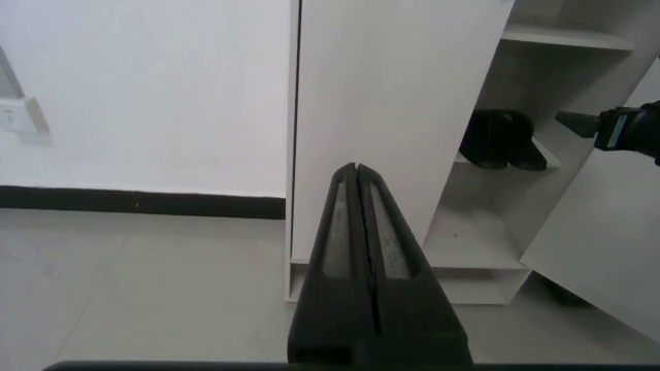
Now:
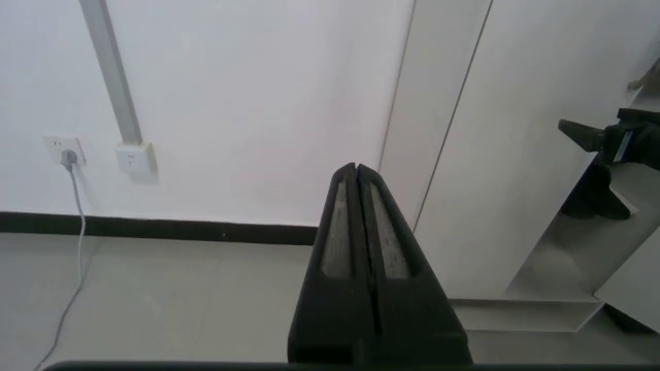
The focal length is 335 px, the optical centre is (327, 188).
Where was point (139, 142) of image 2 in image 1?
[19, 96]
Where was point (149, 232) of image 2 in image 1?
[49, 201]
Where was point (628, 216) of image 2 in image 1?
[545, 167]
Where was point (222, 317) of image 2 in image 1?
[113, 288]
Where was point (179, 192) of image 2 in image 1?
[77, 155]
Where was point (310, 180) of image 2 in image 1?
[216, 141]
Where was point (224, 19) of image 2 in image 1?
out of view
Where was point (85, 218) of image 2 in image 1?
out of view
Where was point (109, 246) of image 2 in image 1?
[6, 217]
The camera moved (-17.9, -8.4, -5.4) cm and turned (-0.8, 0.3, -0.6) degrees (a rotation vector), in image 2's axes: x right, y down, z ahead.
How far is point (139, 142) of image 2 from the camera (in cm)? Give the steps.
Same point in image 1: (19, 96)
Lens distortion: small
Without the rotation = (19, 96) rotated by (0.8, -0.3, 0.6) degrees = (16, 87)
Parallax in x = 16 − 139 = -123 px
Pixels from centre = 16 − 327 = -311 px
Depth = (focal length × move right − pixels from centre × move ahead) / parallax = (335 × (-17.9) − (-311) × (-5.4)) / (-123) = (-5996.5 − 1679.4) / (-123) = -7675.9 / (-123) = 62.4 cm
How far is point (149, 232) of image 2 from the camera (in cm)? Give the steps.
Same point in image 1: (49, 201)
Lens distortion: small
Without the rotation = (49, 201) rotated by (0.8, -0.3, 0.6) degrees = (46, 193)
Parallax in x = 46 − 149 = -103 px
Pixels from centre = 46 − 327 = -281 px
Depth = (focal length × move right − pixels from centre × move ahead) / parallax = (335 × (-17.9) − (-281) × (-5.4)) / (-103) = (-5996.5 − 1517.4) / (-103) = -7513.9 / (-103) = 73.0 cm
